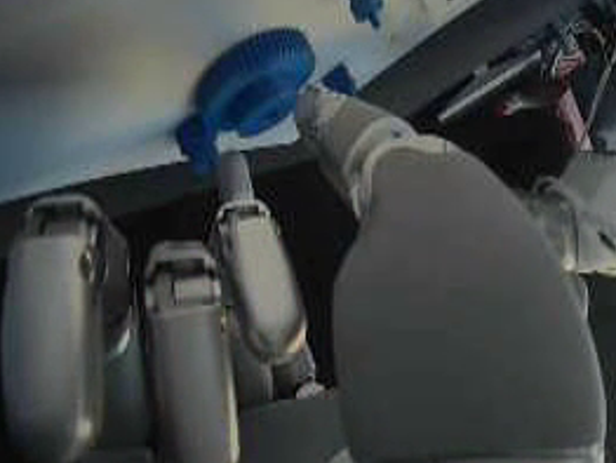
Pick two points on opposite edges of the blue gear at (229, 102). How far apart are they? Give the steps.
Real size ≈ 7.8 cm
Opposite edges: (177, 140), (309, 46)
Apparent size = sqrt((309 - 177)^2 + (140 - 46)^2) = 162 px
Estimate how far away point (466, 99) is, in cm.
145.5
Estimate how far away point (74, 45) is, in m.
0.069
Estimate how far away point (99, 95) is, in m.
0.094
